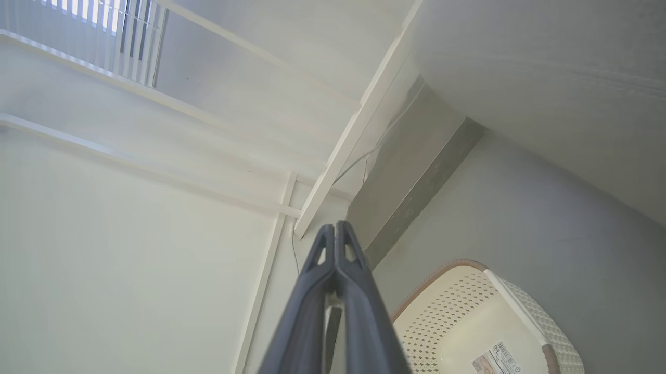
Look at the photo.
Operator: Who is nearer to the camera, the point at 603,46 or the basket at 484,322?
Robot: Pretty sure it's the point at 603,46.
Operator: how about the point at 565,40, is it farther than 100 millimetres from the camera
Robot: yes
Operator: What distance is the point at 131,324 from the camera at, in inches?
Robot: 27.2 inches.
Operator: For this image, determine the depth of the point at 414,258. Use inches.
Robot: That's 29.0 inches.
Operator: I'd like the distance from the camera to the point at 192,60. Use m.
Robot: Looks like 0.824 metres.
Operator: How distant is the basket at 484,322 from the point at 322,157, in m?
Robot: roughly 0.784 metres
